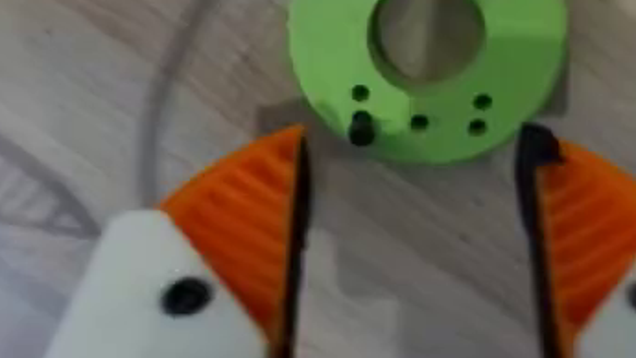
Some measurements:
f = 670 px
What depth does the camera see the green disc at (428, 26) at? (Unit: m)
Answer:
around 0.221 meters
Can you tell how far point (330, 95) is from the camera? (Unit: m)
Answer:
around 0.218 meters
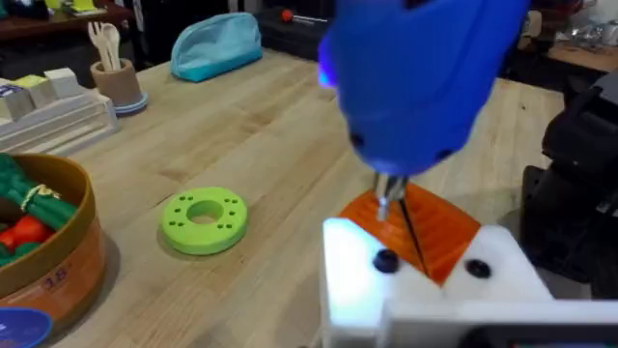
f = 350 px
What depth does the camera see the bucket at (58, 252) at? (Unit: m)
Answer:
around 0.238 meters
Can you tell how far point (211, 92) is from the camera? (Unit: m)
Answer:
around 0.643 meters
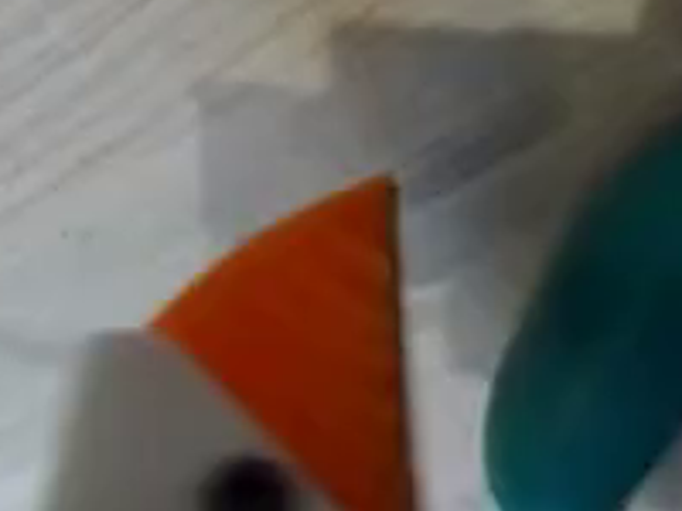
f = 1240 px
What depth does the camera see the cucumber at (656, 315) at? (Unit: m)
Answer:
around 0.175 meters
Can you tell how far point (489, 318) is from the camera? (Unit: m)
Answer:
around 0.217 meters
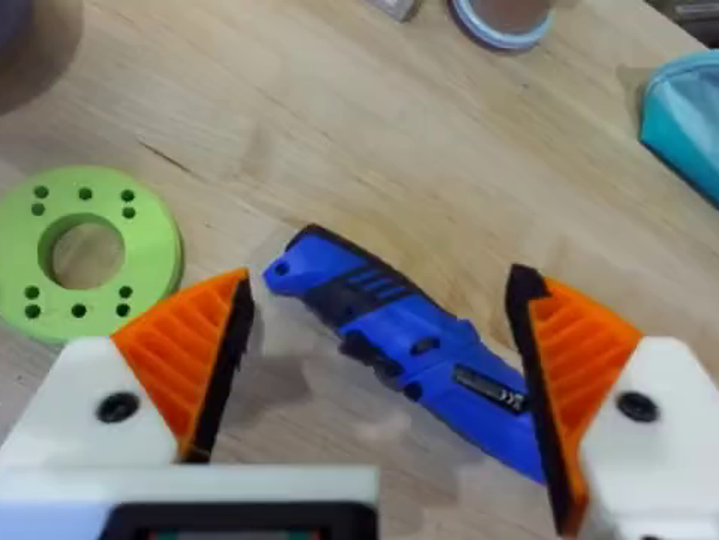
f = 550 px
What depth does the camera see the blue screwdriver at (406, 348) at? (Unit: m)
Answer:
around 0.283 meters
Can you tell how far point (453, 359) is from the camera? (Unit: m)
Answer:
around 0.286 meters
